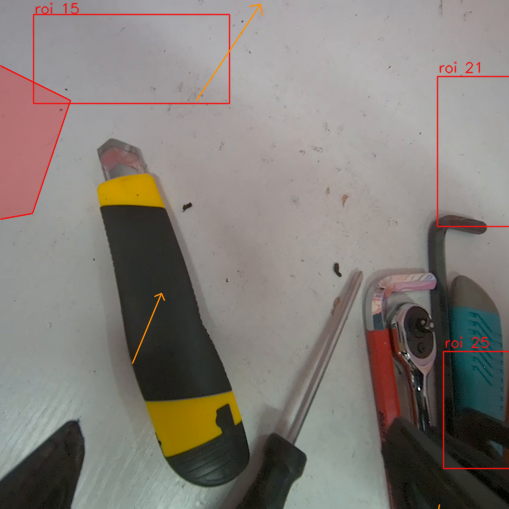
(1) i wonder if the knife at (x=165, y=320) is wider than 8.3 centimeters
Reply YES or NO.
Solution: NO
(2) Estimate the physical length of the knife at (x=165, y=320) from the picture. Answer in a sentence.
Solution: Measured along its longest side, the knife at (x=165, y=320) is about 16.1 centimeters.
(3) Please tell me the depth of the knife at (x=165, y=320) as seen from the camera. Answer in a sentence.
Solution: The camera's distance to the knife at (x=165, y=320) comes out to 13.8 centimeters.
